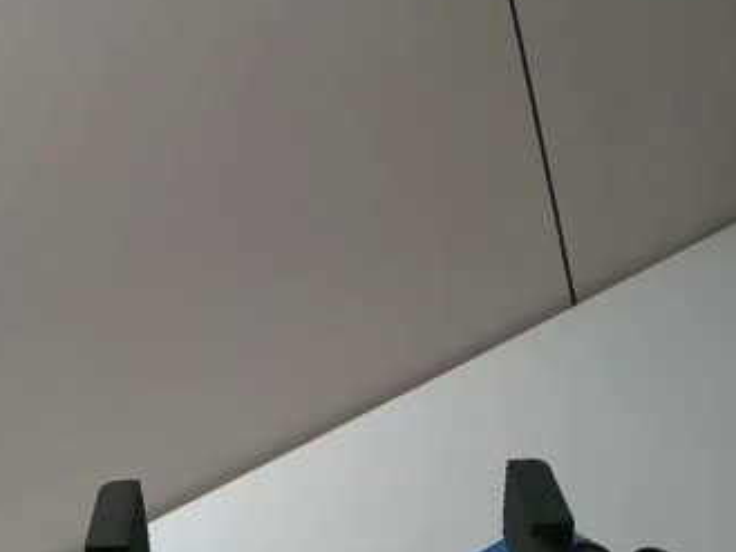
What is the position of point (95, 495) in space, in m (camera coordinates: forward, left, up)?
(0.534, 0.167, -0.133)

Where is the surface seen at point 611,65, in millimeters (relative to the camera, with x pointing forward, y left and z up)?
(660, -178, 156)

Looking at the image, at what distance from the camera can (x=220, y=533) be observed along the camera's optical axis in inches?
21.23

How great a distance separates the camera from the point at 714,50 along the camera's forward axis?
2.312ft

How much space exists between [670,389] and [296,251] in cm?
24.9

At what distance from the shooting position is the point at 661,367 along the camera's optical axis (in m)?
0.603

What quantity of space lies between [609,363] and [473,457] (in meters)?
0.126

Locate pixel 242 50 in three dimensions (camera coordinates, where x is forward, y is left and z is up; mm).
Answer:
(521, 76, 137)

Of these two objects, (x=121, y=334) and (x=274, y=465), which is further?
(x=274, y=465)

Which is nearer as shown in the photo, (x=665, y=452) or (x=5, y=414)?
(x=5, y=414)

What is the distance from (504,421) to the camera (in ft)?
1.913

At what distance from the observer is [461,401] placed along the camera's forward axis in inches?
24.12

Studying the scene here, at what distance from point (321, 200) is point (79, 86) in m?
0.170

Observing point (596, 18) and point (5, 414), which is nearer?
point (5, 414)

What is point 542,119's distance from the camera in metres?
0.641

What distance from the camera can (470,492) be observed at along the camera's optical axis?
1.743ft

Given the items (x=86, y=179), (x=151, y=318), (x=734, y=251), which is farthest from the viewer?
(x=734, y=251)

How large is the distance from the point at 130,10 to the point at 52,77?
59mm

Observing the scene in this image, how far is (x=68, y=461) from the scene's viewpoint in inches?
20.50

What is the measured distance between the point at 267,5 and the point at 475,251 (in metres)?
0.231

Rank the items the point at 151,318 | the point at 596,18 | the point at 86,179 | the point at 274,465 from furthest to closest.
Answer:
the point at 596,18, the point at 274,465, the point at 151,318, the point at 86,179

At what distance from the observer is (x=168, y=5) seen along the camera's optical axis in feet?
1.621

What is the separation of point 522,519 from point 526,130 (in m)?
0.494
